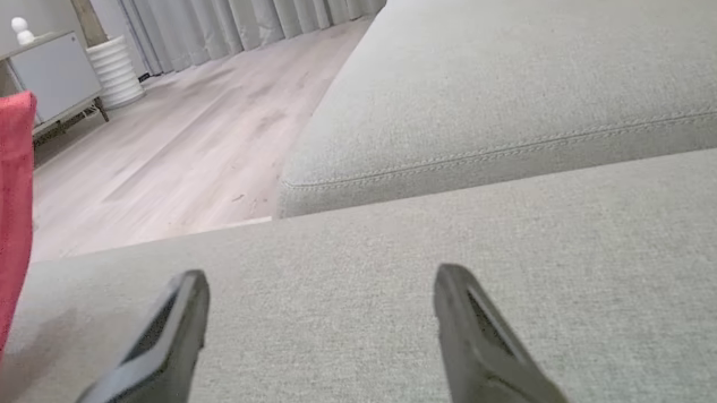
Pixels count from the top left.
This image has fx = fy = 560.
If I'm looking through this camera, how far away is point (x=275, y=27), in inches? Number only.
148.0

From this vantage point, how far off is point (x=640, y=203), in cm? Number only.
29.1

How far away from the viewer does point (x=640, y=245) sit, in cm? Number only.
25.4

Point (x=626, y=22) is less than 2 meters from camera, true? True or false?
True.

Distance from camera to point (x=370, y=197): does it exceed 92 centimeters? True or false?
False.

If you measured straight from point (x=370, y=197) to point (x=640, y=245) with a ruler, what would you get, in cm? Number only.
30.8

